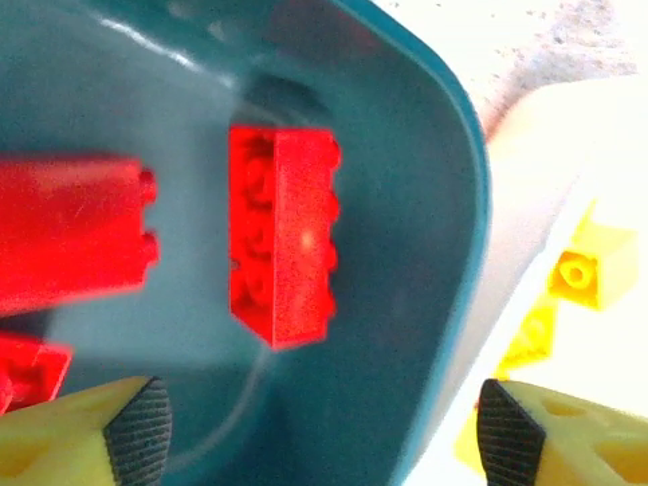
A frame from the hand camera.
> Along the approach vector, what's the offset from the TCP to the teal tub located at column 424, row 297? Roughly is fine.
2 inches
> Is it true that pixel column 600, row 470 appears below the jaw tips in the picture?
yes
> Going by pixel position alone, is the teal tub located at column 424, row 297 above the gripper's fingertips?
yes
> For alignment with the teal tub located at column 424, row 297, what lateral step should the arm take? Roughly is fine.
right: 1 inch
